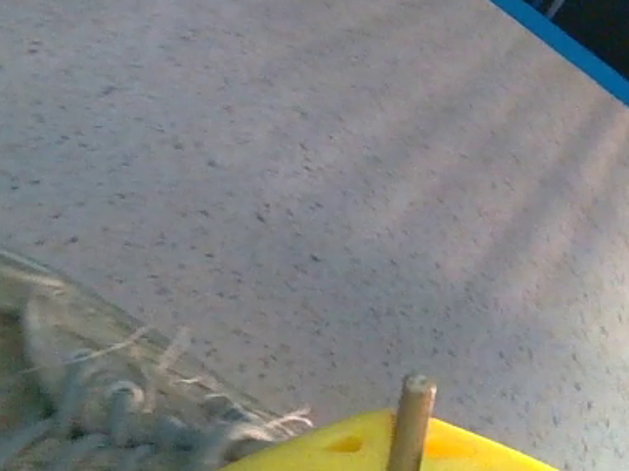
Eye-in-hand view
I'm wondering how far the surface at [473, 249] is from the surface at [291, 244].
4.2 inches

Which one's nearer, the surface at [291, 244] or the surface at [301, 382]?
The surface at [301, 382]

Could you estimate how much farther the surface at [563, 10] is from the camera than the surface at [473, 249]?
11.0 inches

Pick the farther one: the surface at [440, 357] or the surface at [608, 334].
The surface at [608, 334]

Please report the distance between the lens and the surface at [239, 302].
10.6 inches

